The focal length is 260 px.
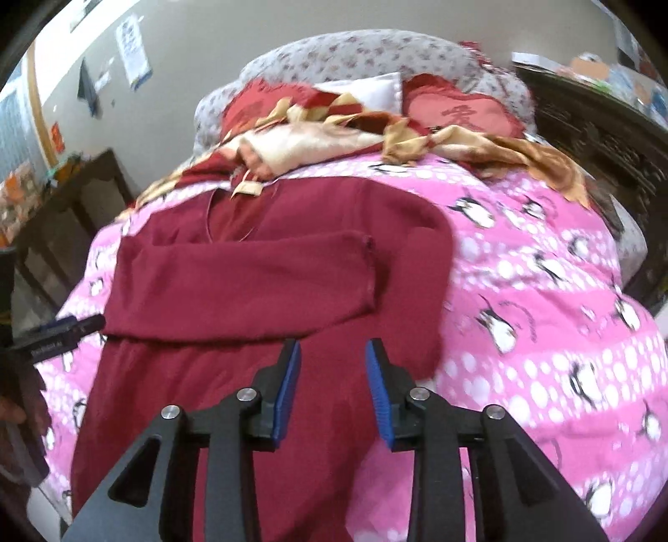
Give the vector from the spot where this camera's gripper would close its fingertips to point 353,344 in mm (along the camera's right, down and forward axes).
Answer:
(12, 7, 40)

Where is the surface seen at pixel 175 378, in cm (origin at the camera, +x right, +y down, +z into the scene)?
(-14.7, 9.1, 19.3)

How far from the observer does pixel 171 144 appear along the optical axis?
1131mm

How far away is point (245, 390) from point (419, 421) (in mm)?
56

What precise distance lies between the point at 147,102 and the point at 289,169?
1458 millimetres

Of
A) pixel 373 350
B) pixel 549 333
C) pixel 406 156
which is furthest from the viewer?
pixel 406 156

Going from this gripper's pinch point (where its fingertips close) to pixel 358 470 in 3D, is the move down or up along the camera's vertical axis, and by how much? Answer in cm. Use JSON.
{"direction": "down", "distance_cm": 8.9}

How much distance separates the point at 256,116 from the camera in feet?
2.002

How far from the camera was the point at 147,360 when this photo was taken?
8.13 inches

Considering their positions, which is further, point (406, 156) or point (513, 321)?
point (406, 156)

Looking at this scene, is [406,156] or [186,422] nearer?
[186,422]

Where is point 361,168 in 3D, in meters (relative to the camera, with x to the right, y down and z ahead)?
(0.034, -0.145, 0.310)

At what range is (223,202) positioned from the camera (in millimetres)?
309

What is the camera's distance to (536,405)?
144mm

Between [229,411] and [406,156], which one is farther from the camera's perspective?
[406,156]

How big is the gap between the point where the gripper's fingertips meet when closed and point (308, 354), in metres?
0.052

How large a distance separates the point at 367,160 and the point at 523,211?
0.908 feet

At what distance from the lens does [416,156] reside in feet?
1.060

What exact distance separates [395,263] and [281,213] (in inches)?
5.33

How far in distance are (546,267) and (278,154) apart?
36.2 centimetres

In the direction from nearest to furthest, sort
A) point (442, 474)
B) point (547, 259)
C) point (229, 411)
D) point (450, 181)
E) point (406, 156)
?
point (442, 474), point (229, 411), point (547, 259), point (450, 181), point (406, 156)

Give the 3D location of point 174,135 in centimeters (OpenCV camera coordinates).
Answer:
(-92.1, -83.6, 109.3)

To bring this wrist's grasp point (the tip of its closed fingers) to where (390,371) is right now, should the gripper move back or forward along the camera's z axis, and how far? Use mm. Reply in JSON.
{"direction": "back", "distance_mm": 37}

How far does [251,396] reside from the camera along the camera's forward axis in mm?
74

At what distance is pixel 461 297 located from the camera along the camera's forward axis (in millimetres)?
214

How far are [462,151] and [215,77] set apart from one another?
1242 mm

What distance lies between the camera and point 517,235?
23.1 cm
